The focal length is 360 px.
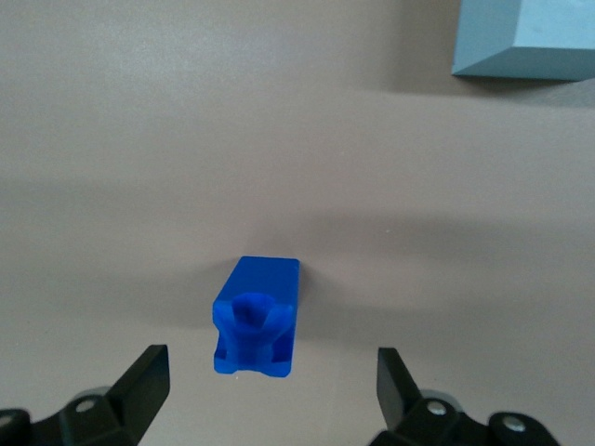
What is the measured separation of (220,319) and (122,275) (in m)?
0.127

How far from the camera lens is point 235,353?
193mm

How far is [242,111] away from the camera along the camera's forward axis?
0.813 ft

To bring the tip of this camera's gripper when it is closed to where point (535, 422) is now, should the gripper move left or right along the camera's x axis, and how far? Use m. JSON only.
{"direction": "right", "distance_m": 0.069}

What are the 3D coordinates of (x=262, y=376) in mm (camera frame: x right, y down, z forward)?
(-32, 127, 296)

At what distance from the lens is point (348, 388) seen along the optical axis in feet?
0.973

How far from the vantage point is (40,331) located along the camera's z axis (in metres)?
0.291

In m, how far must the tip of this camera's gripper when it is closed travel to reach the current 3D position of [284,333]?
0.046

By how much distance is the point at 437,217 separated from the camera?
0.262 metres

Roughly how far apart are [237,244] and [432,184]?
0.490ft

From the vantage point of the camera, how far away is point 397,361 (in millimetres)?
123

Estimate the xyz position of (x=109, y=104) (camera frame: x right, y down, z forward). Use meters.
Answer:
(-0.135, -0.083, 0.249)

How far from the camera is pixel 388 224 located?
0.866 ft

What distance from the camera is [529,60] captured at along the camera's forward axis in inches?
7.46

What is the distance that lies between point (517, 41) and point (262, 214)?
0.180m

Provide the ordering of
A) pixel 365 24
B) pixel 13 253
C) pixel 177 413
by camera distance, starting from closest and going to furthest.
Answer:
pixel 365 24 < pixel 13 253 < pixel 177 413

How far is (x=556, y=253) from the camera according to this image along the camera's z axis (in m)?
0.266

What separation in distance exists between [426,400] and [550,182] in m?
0.225

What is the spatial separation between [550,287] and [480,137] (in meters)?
0.131

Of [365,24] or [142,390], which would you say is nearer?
[142,390]

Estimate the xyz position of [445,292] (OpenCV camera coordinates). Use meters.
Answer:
(0.111, 0.053, 0.275)

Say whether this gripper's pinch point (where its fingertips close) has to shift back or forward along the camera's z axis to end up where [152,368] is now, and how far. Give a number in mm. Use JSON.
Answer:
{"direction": "back", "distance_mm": 34}

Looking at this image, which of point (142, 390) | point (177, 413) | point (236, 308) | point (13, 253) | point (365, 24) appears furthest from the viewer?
point (177, 413)

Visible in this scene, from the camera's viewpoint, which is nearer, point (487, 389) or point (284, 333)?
point (284, 333)

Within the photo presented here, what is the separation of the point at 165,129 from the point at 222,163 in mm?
46

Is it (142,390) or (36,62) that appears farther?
(36,62)

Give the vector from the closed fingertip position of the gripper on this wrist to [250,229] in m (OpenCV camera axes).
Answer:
(-0.028, -0.049, 0.112)
